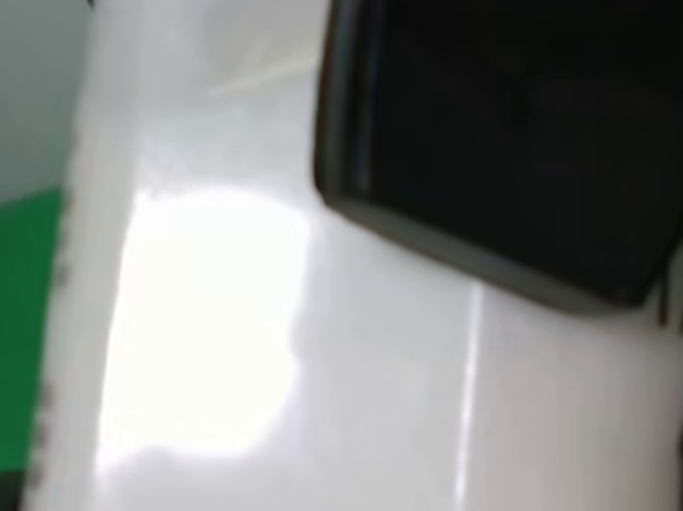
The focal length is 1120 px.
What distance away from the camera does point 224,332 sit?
7.7 centimetres

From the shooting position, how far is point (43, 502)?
8.0cm

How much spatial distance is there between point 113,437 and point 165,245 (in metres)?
0.014

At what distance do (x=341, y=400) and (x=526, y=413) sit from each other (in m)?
0.012

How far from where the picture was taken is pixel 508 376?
0.077m

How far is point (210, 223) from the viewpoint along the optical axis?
7.8cm

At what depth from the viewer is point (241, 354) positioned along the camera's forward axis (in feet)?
0.253

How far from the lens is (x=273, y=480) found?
0.076 m

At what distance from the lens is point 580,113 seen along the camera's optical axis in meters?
0.070

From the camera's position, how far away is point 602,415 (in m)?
0.079

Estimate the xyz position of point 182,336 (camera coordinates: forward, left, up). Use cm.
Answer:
(7.8, 1.1, -0.6)

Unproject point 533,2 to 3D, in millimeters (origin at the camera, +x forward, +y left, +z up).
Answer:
(69, -12, 15)

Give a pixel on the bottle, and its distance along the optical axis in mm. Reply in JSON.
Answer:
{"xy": [224, 430], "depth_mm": 76}
